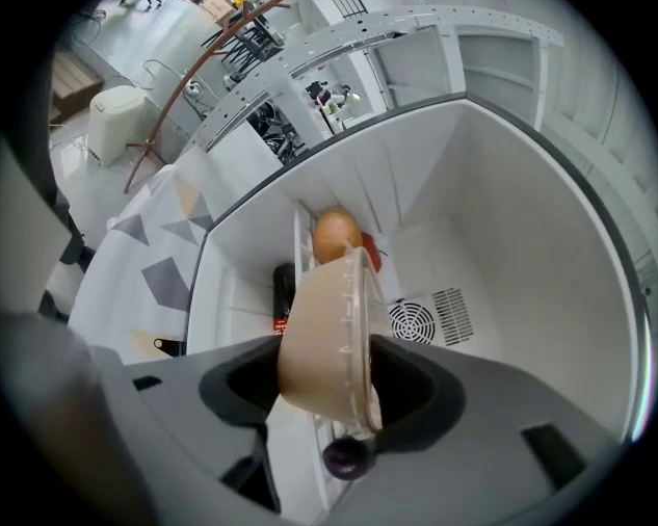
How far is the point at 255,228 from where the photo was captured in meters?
0.24

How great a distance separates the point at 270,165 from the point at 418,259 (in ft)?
2.88

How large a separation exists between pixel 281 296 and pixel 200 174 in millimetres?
363

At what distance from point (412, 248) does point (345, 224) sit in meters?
0.16

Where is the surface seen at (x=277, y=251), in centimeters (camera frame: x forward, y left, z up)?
(28.7, 9.8, 2.2)

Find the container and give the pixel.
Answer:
(324,331)

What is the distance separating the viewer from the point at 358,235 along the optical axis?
0.18 meters

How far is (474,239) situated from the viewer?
201 mm

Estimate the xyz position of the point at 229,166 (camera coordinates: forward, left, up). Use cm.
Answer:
(41.6, 32.8, 31.5)

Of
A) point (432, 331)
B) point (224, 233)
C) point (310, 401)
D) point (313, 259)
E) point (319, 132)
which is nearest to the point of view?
point (310, 401)

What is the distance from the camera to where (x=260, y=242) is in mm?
264

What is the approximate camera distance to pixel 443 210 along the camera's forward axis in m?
0.23

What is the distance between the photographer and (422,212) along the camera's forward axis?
241 mm

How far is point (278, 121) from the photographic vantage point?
0.89 m

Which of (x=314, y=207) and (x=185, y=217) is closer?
(x=314, y=207)

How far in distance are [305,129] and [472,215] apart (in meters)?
0.41

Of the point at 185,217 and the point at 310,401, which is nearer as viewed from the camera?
the point at 310,401

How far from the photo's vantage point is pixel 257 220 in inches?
8.86
